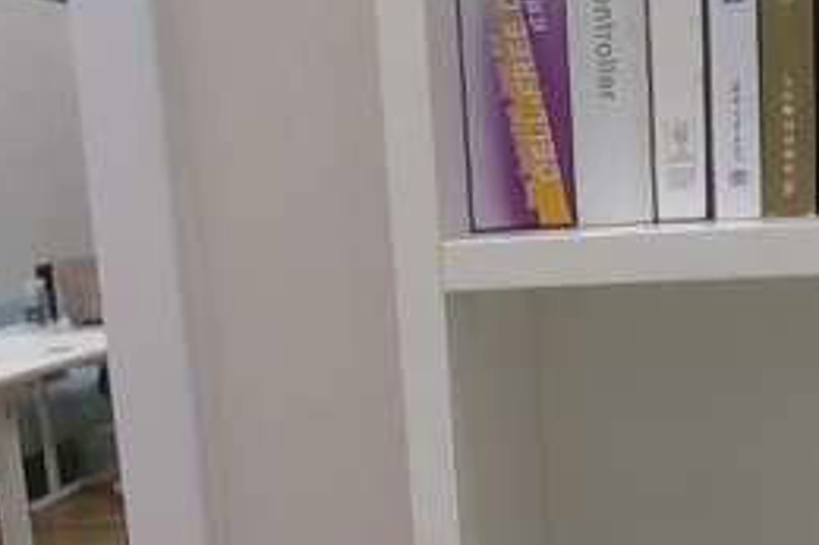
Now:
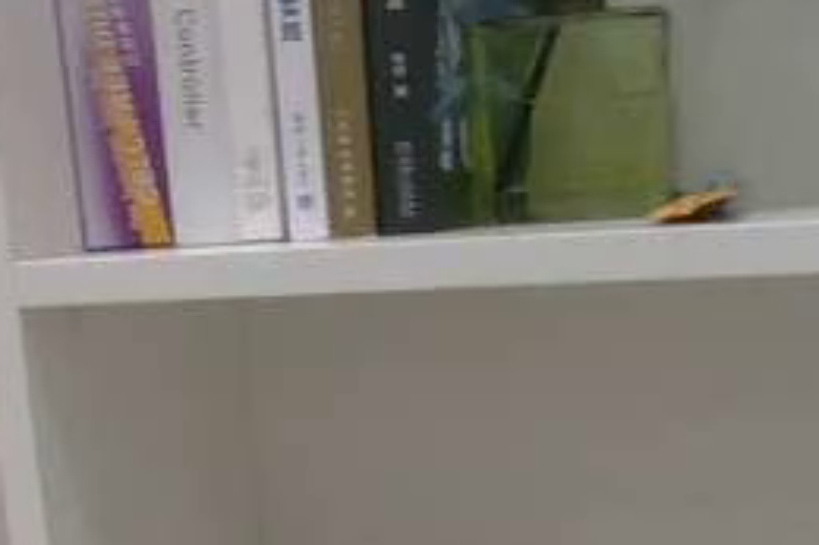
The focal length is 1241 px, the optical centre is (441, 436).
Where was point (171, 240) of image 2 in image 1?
[573, 221]
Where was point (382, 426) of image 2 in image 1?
[683, 422]
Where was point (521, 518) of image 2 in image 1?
out of view
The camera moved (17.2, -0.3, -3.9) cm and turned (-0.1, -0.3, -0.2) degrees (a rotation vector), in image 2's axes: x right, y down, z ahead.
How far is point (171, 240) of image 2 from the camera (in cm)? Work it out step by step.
Same point in image 1: (573, 221)
Lens distortion: small
Corrected for the turn = (573, 221) rotated by (0.1, 0.3, 0.2) degrees = (580, 219)
Disparity in x = 580 - 171 = 409 px
Pixels from centre = 580 - 441 = 139 px
Depth = (focal length · move right - pixels from centre · move ahead) / disparity = (1241 · 17.2 - 139 · (-3.9)) / 409 = (21345.2 - (-542.1)) / 409 = 21887.3 / 409 = 53.5 cm
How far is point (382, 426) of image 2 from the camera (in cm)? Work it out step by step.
Same point in image 1: (683, 422)
Lens distortion: small
Corrected for the turn = (683, 422) rotated by (0.1, 0.3, 0.2) degrees = (690, 421)
Disparity in x = 690 - 382 = 308 px
Pixels from centre = 690 - 441 = 249 px
Depth = (focal length · move right - pixels from centre · move ahead) / disparity = (1241 · 17.2 - 249 · (-3.9)) / 308 = (21345.2 - (-971.1)) / 308 = 22316.3 / 308 = 72.5 cm
